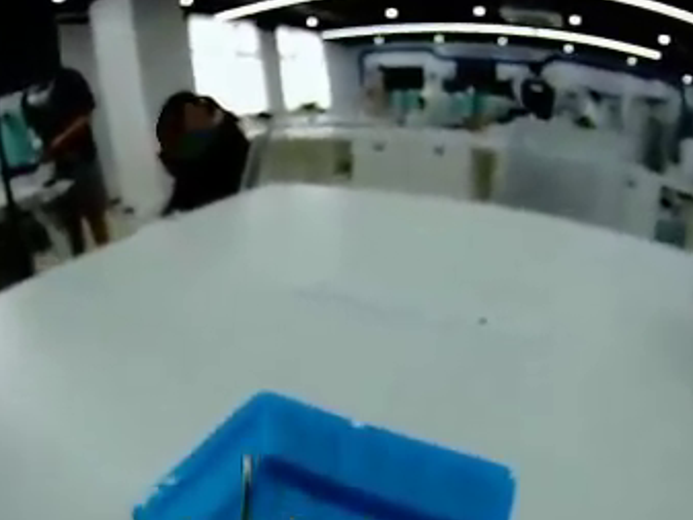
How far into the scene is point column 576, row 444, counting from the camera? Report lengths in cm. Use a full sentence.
Point column 576, row 444 appears at a camera distance of 29.5 centimetres.
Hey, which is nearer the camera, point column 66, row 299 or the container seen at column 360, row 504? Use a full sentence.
Of point column 66, row 299 and the container seen at column 360, row 504, nearest the camera position is the container seen at column 360, row 504.
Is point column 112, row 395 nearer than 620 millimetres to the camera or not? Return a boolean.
true
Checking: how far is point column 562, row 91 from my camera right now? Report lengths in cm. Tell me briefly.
Point column 562, row 91 sits 415.1 centimetres from the camera.
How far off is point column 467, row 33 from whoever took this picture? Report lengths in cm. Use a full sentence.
The distance between the lens and point column 467, row 33 is 480.8 centimetres.
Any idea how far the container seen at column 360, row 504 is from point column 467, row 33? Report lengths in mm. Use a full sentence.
The vector from the container seen at column 360, row 504 to point column 467, row 33 has a length of 5681 millimetres.
